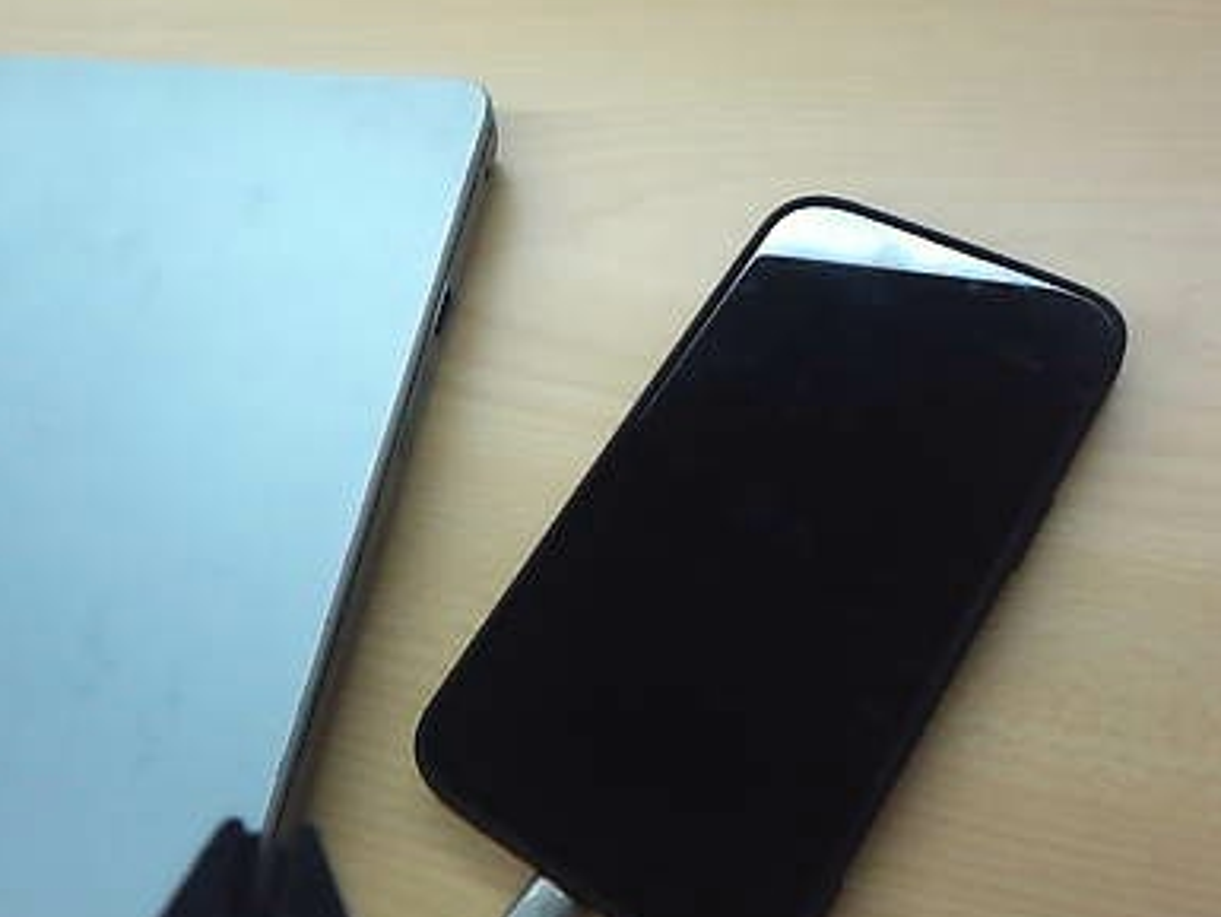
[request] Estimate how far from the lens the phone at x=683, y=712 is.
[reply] 10.7in
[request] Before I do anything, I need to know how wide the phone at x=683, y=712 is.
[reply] 3.1in
